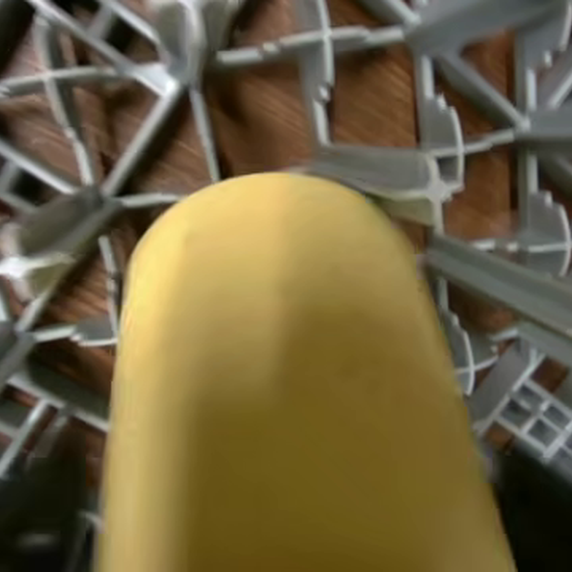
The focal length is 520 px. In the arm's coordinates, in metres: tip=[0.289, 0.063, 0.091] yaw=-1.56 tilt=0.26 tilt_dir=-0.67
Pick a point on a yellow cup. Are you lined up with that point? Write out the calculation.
Yellow cup: at (289, 366)
Spot straight below the gripper: (243, 316)
Gap right in the picture ≈ -0.002 m
Gap up in the picture ≈ 0.026 m (as if seen from straight overhead; perspective puts the point's pixel below the landing spot)
Picture right, in the arm's axes = (cos(yaw), sin(yaw)) = (cos(-1.56), sin(-1.56)) = (0.011, -1.000)
Picture up, in the arm's axes = (-sin(yaw), cos(yaw)) = (1.000, 0.011)
Move = gap right × picture right + gap up × picture up = -0.002 × (0.011, -1.000) + 0.026 × (1.000, 0.011) = (0.026, 0.002) m
Goal = tip + move = (0.289, 0.063) + (0.026, 0.002) = (0.315, 0.065) m
Length of the move = √(0.026² + 0.002²) = 0.026 m
Lined up (within 0.02 m)? 0.026 ≥ 0.02, so no
